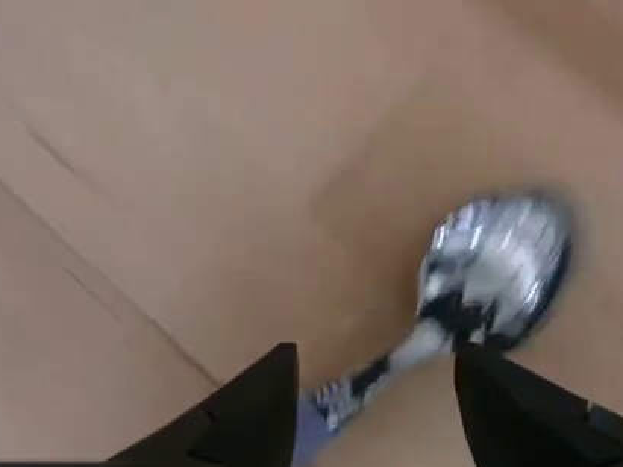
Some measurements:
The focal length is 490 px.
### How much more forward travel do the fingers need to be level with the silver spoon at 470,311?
About 1.6 centimetres

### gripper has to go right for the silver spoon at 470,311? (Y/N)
Y

